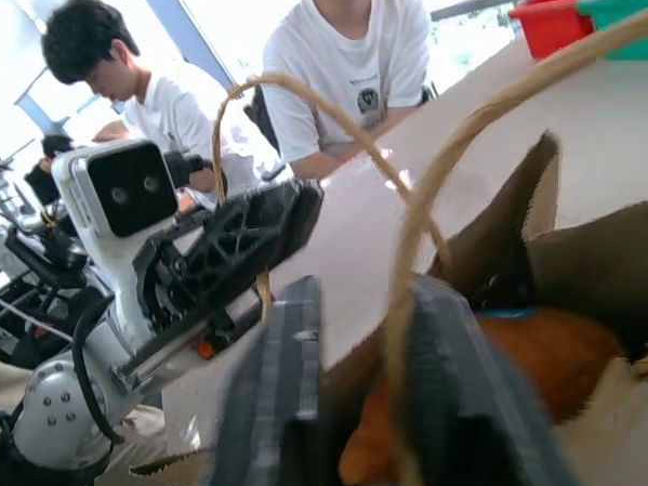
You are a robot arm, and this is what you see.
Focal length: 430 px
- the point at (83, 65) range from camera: 1.01 m
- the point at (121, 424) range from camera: 0.27 m
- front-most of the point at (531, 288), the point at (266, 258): the point at (266, 258)
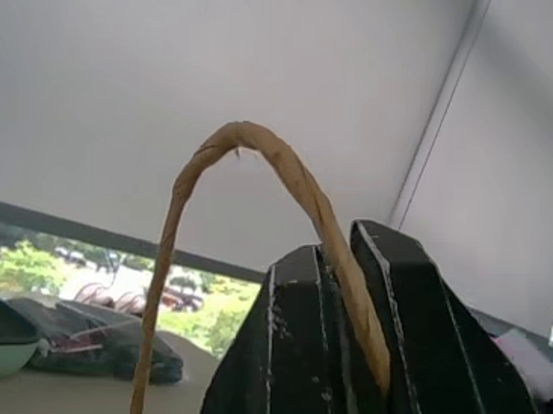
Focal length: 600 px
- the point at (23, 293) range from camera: 0.70 m
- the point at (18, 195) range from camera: 0.88 m
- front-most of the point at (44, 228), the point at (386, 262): the point at (386, 262)
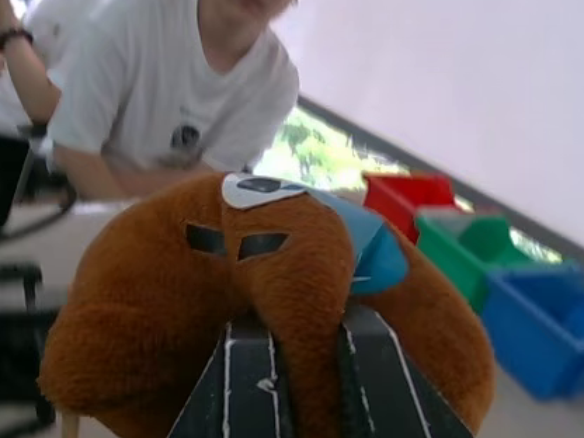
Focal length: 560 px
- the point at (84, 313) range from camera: 0.10 m
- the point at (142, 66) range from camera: 0.86 m
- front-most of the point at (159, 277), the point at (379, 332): the point at (379, 332)
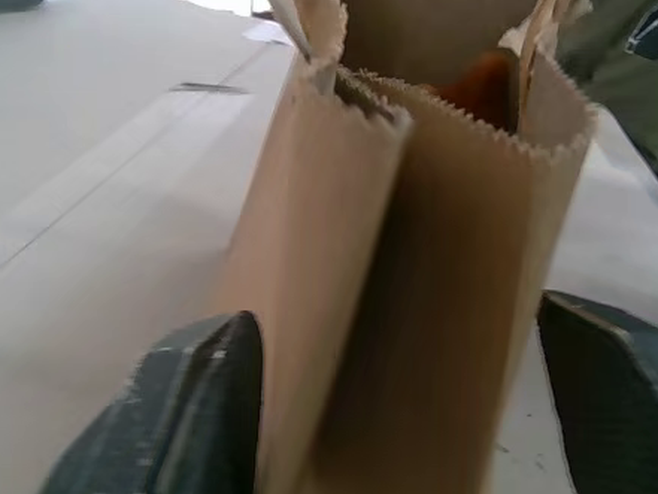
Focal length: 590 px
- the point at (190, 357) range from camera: 0.07 m
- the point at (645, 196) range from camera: 0.46 m
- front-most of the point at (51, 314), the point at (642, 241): the point at (51, 314)
